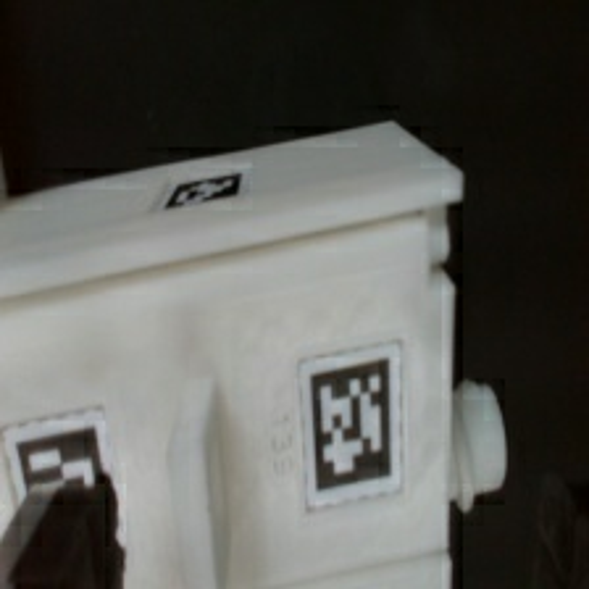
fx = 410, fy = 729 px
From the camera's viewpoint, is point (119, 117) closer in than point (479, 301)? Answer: yes
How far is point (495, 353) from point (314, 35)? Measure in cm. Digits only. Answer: 10.4
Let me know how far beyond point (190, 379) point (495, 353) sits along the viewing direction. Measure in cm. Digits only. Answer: 6.7
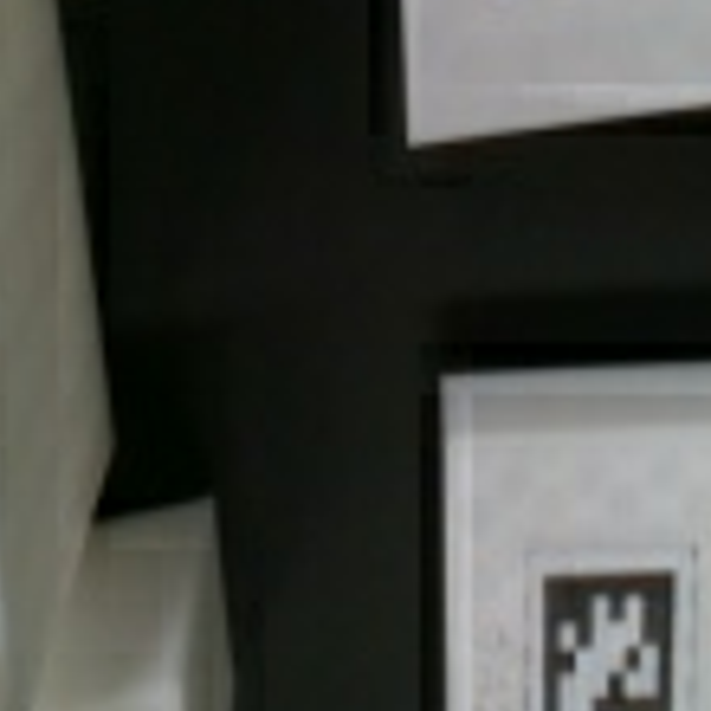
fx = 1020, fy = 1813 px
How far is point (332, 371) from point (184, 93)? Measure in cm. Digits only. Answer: 3.4
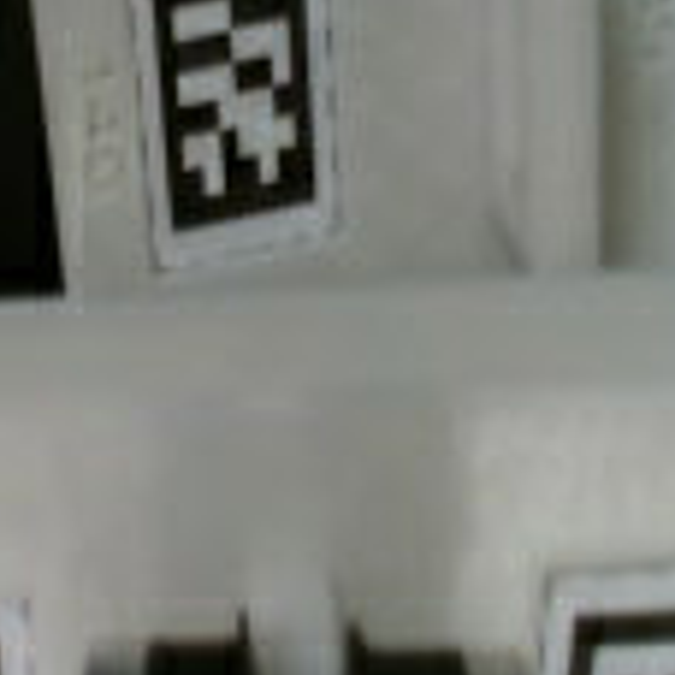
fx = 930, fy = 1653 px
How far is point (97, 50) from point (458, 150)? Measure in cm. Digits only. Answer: 4.9
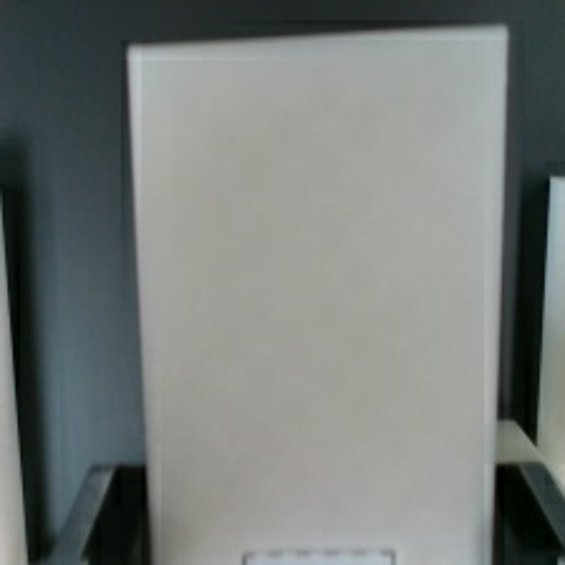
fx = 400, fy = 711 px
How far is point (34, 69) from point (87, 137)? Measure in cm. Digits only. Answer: 3.9
